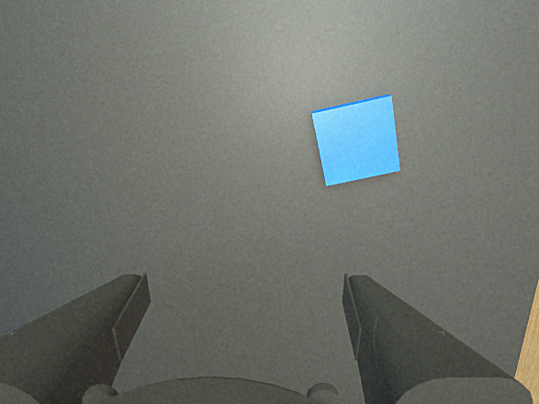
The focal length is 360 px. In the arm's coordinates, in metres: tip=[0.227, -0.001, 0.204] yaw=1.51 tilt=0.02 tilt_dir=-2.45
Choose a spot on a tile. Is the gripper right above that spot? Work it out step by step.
Tile: pixel (356, 140)
Where the gripper would land: (270, 136)
Error right in the picture ≈ 0.066 m
Error up in the picture ≈ 0.002 m
Picture right, in the arm's axes = (cos(yaw), sin(yaw)) = (cos(1.51), sin(1.51)) = (0.061, 0.998)
Picture up, in the arm's axes = (-sin(yaw), cos(yaw)) = (-0.998, 0.061)
Move = error right × picture right + error up × picture up = 0.066 × (0.061, 0.998) + 0.002 × (-0.998, 0.061) = (0.002, 0.066) m
Target = tip + move = (0.227, -0.001) + (0.002, 0.066) = (0.229, 0.065) m
Length of the move = √(0.002² + 0.066²) = 0.066 m
Lined up (within 0.02 m)? 0.066 ≥ 0.02, so no
